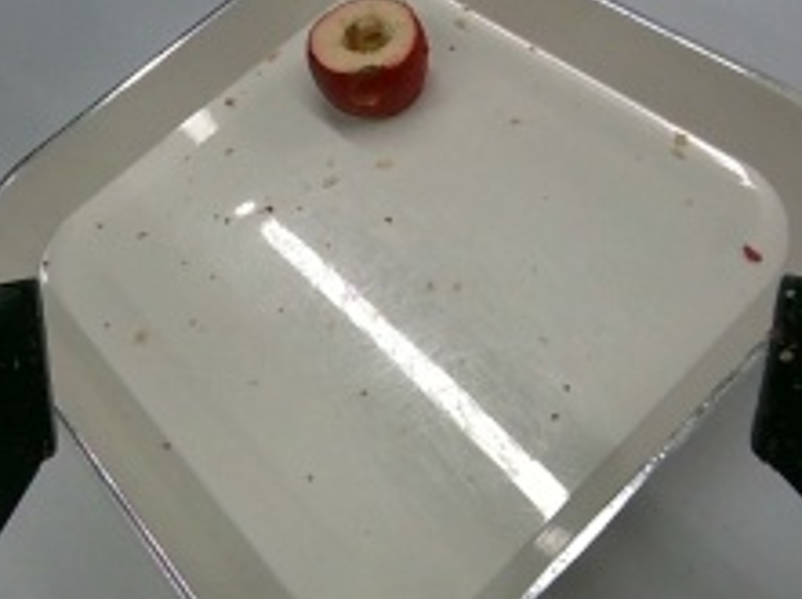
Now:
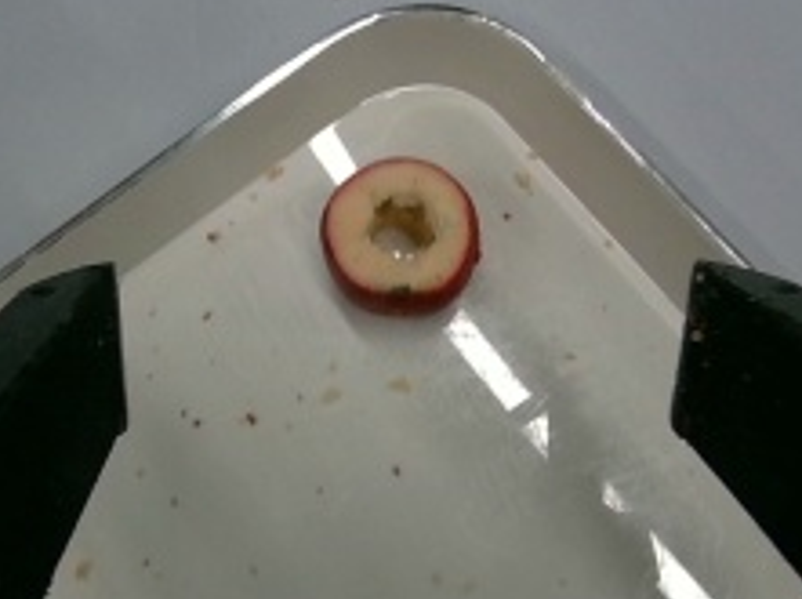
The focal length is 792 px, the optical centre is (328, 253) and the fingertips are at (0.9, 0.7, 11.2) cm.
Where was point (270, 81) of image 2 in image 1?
out of view
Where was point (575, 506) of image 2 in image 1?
[537, 220]
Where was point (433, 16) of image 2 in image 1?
out of view
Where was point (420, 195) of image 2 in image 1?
[377, 15]
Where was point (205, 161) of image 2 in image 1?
[219, 43]
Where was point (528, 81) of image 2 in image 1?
out of view
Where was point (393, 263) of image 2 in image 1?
[362, 55]
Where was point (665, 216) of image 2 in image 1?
[575, 10]
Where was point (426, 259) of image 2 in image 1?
[385, 48]
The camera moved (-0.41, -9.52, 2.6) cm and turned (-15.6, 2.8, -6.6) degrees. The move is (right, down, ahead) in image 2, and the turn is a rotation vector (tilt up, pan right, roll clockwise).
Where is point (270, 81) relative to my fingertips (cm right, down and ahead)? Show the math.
Same point in image 1: out of view, so can't triangulate
Depth ≈ 15.6 cm
Right of the camera = (x - centre x) · depth / focal length = (270 - 328) · 15.6 / 792 = -1.1 cm
Down from the camera = (y - centre y) · depth / focal length = (81 - 253) · 15.6 / 792 = -3.4 cm
Offset = (right, down, depth) - fingertips = (-1.1, -3.4, 15.6) - (0.9, 0.7, 11.2) = (-2.0, -4.1, 4.4) cm
Is that point where the fingertips would close? no
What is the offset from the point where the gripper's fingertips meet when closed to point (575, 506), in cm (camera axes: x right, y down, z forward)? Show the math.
Same point in image 1: (537, 220)
Lens distortion: small
Corrected for the turn = (537, 220) rotated by (15.6, -2.8, 6.6) degrees = (520, 22)
Parallax in y = 22 - 506 = -484 px
Pixels from centre = 22 - 253 = -231 px
Depth = (focal length · move down - pixels from centre · move ahead) / parallax = (792 · (-9.52) - (-231) · 2.6) / (-484) = (-7539.84 - (-600.6)) / (-484) = -6939.24 / (-484) = 14.3 cm
Right of the camera = (x - centre x) · depth / focal length = (575 - 328) · 14.3 / 792 = 4.5 cm
Down from the camera = (y - centre y) · depth / focal length = (506 - 253) · 14.3 / 792 = 4.6 cm
Offset = (right, down, depth) - fingertips = (4.5, 4.6, 14.3) - (0.9, 0.7, 11.2) = (3.6, 3.9, 3.1) cm
Is that point where the fingertips would close? no
